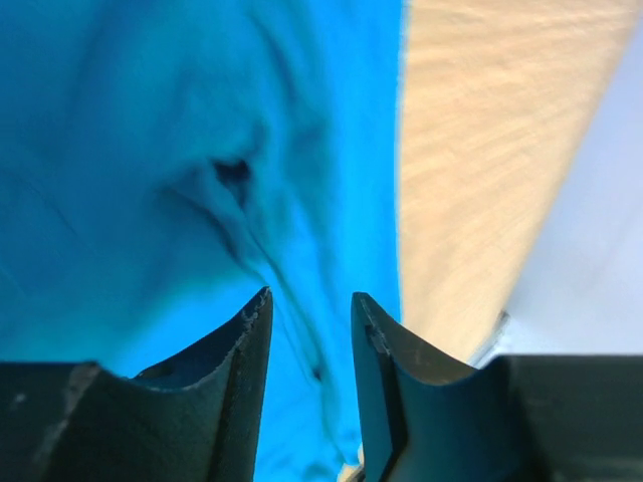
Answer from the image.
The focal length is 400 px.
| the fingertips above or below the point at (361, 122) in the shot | below |
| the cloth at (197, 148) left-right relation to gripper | left |
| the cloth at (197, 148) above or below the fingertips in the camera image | above |
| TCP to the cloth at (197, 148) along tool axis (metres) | 0.011 |
